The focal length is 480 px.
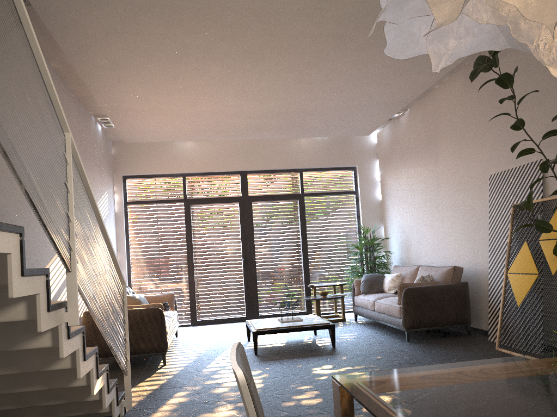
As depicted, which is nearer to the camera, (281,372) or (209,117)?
(281,372)

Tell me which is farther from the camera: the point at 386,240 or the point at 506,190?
the point at 386,240

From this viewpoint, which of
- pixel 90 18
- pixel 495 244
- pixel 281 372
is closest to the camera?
pixel 90 18

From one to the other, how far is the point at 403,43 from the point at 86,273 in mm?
2114

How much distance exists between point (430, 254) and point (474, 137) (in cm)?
213

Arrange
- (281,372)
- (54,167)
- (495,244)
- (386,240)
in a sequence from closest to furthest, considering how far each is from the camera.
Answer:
1. (54,167)
2. (281,372)
3. (495,244)
4. (386,240)

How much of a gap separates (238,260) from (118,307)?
5757mm

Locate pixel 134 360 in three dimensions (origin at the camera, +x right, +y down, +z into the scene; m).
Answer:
(-1.82, 1.92, 6.01)

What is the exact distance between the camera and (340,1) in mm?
4413

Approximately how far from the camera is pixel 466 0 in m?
0.99

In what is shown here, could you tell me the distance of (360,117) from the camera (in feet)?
26.6

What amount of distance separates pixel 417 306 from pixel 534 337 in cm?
154

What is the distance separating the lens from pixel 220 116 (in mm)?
7537

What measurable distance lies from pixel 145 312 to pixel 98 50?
9.49 ft

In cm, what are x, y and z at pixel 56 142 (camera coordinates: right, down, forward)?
(-106, -31, 233)

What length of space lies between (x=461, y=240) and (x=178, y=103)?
4.39 m

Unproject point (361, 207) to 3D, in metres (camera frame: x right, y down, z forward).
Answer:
(1.66, -0.01, 9.60)

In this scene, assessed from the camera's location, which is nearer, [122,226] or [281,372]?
[281,372]

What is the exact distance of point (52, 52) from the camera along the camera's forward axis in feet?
17.4

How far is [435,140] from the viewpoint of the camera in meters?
7.35

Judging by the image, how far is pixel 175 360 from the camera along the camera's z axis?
5805 millimetres

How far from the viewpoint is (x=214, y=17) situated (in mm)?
4551

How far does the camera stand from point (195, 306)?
9014 mm
